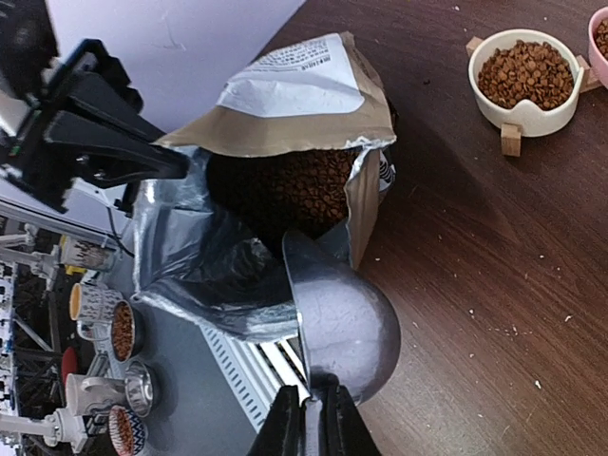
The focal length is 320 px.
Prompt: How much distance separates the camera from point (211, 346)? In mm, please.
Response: approx. 472 millimetres

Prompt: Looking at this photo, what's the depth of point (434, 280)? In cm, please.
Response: approx. 31.7 centimetres

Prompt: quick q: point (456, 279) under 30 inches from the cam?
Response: yes

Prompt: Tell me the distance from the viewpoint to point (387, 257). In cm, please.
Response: approx. 35.4 centimetres

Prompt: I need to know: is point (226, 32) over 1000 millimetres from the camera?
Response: no

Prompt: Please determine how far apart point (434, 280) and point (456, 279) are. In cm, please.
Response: approx. 2.4 centimetres

